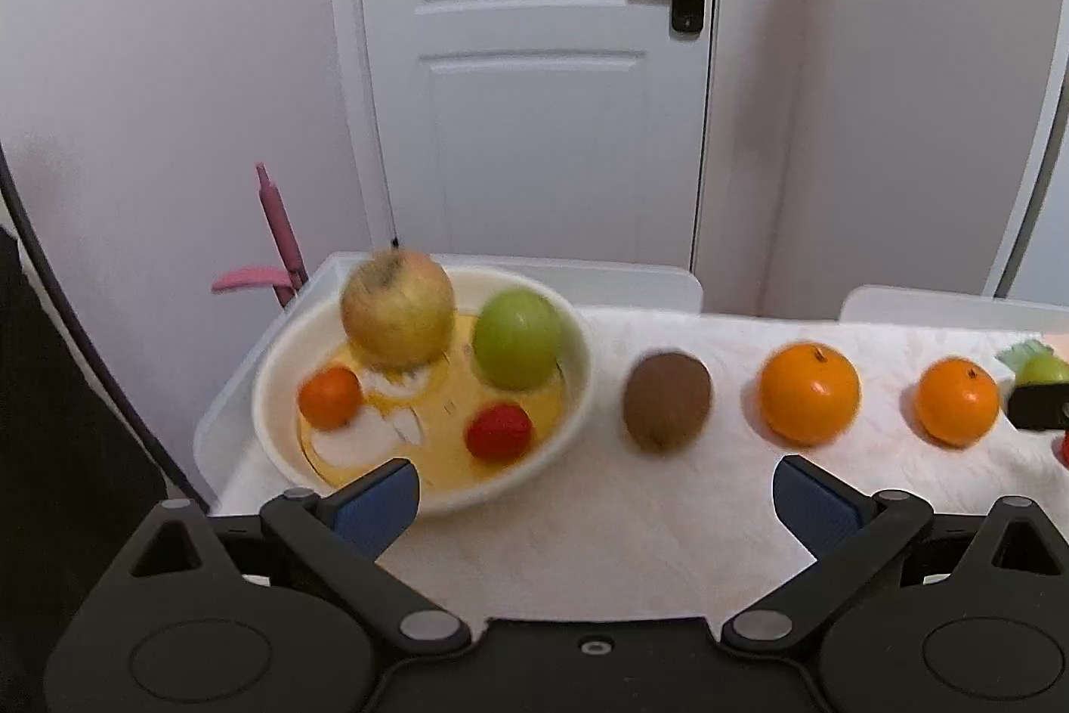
Turning the photo upside down by spinning it 180 degrees, on which side would the green apple located at (1047, 369) appear, right or left?
1) right 2) left
2) left

Cutting a strip off one side of this photo to lose the small red fruit located at (501, 430) but keep the green apple located at (1047, 369), which side should I cut, left or right?
1) left 2) right
1) left

If you're looking at the small red fruit located at (501, 430) in the image and want to look at the tangerine located at (807, 382) next, which way do you shift your gaze, right or left?
1) right 2) left
1) right

To keep a napkin apart from the tangerine located at (807, 382), which side of the photo, right or left, should it be placed on?
1) left 2) right
1) left

